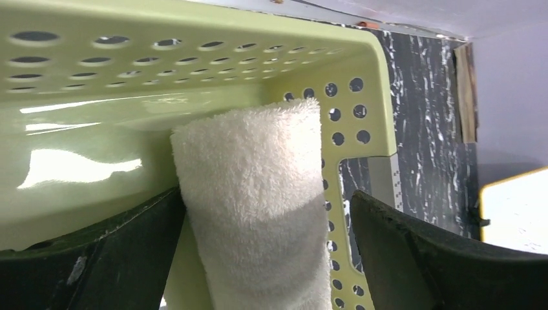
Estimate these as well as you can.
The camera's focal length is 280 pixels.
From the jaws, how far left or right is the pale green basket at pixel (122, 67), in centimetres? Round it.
Maybe 5 cm to the left.
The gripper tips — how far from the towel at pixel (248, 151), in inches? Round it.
I'd put it at 2 in.
